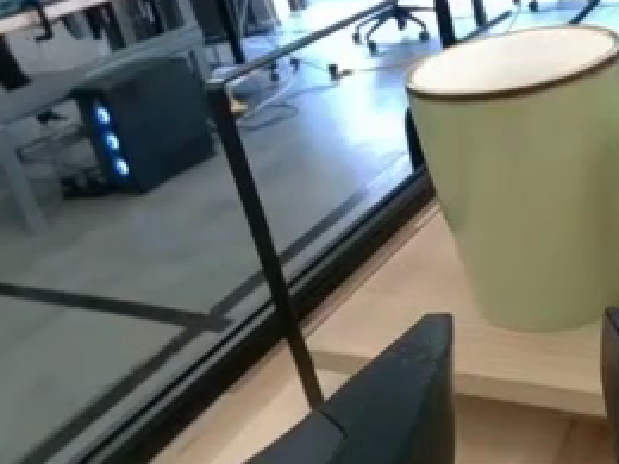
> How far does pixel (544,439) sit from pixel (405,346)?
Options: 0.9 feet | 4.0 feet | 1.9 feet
0.9 feet
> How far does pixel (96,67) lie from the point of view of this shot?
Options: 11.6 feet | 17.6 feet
11.6 feet
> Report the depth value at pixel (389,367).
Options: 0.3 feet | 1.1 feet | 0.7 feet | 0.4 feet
0.3 feet
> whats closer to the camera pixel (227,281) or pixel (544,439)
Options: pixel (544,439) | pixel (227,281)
pixel (544,439)
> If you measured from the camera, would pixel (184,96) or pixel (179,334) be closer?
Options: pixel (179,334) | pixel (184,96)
pixel (179,334)
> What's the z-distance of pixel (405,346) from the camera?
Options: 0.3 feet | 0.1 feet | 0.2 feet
0.3 feet
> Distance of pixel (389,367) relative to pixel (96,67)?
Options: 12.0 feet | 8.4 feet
12.0 feet
